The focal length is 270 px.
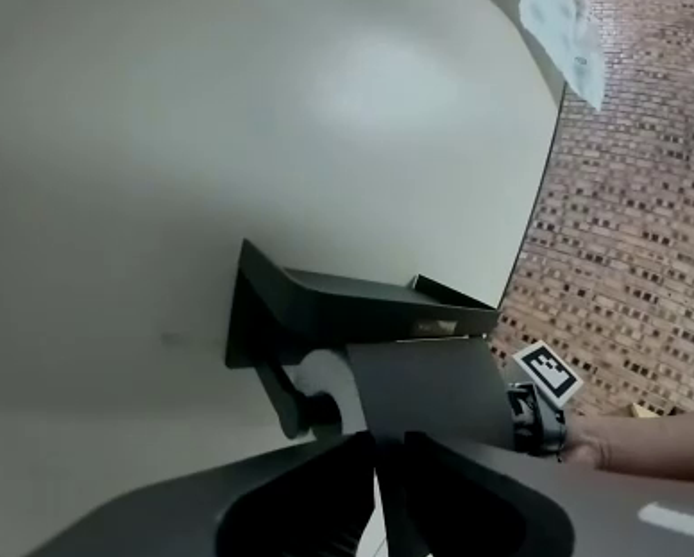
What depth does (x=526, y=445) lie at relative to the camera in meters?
0.167

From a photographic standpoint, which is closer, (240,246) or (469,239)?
(240,246)

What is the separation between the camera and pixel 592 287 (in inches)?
59.37

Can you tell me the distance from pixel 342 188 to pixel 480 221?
0.198 meters

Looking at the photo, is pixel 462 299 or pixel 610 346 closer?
pixel 462 299

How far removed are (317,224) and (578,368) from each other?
222.6 cm

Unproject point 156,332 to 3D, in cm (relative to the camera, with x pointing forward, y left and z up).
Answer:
(16.2, 12.6, -3.3)

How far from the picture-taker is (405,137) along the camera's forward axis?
221mm

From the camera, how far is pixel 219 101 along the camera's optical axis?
0.147 metres

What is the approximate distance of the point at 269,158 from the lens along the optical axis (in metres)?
0.173

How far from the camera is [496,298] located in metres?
0.387

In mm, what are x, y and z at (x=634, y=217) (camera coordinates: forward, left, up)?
(1320, -2073, 517)

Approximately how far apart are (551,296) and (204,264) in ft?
7.721

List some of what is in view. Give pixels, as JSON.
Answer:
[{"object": "roll", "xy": [330, 382]}, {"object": "brick wall", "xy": [659, 206]}, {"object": "holder", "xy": [353, 305]}]

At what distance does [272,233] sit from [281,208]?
18mm

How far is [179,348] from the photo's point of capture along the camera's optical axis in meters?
0.172

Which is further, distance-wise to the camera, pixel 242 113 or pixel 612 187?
pixel 612 187

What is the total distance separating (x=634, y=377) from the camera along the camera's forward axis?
3.713 ft
